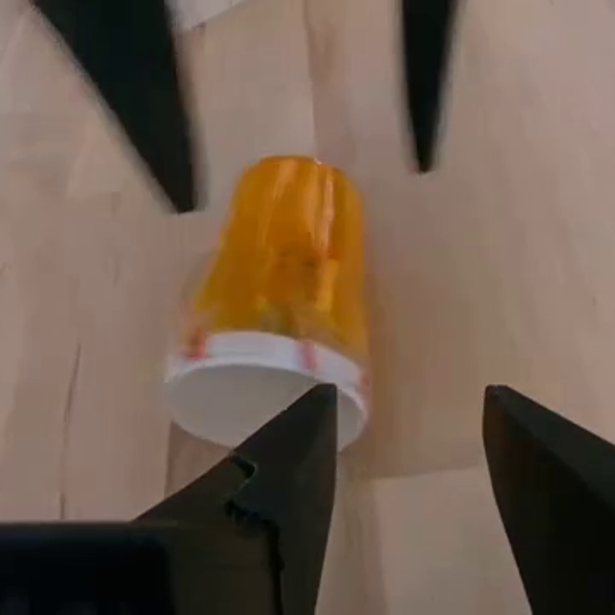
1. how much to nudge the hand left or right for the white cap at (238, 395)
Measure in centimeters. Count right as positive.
-3
